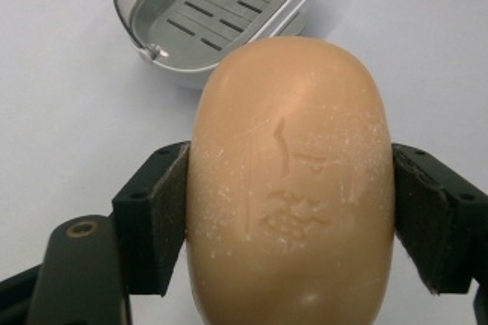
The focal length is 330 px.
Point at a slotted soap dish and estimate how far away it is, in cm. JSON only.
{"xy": [186, 26], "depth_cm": 19.2}
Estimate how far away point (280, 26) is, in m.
0.189
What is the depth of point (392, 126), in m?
0.216
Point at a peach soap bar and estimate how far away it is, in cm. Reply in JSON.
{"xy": [290, 176], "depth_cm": 8.2}
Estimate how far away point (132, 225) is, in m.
0.073
